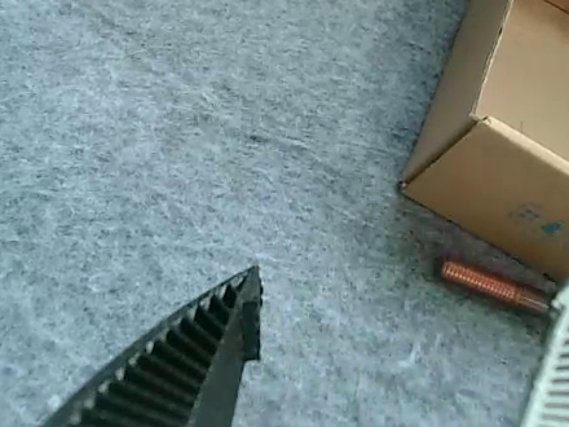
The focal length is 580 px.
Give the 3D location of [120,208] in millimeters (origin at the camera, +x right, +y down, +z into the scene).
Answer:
(-51, -1, 181)

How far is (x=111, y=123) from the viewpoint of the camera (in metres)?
0.191

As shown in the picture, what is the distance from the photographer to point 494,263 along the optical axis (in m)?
0.219

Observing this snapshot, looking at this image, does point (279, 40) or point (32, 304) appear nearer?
point (32, 304)

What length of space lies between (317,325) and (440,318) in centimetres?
4.5

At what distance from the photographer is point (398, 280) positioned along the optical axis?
0.203 meters

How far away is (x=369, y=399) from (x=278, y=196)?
0.235ft

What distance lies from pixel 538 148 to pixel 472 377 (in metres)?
0.078

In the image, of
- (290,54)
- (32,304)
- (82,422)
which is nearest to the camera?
(82,422)

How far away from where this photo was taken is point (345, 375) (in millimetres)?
184

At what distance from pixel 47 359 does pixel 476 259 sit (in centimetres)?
14.9

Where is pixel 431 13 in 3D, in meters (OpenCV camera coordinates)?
(0.066, -0.090, 0.262)

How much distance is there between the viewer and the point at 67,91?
0.626ft

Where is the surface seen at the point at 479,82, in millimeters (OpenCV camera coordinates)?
(61, -41, 184)

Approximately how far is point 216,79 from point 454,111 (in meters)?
0.084

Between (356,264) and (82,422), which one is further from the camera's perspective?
(356,264)

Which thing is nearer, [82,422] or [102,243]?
[82,422]

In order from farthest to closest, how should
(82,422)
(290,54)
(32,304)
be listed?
(290,54) > (32,304) > (82,422)

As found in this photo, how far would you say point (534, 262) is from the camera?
0.216 meters

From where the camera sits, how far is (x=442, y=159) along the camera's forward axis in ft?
0.626

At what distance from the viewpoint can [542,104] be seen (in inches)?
10.13

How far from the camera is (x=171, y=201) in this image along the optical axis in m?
0.187

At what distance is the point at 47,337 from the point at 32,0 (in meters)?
0.117
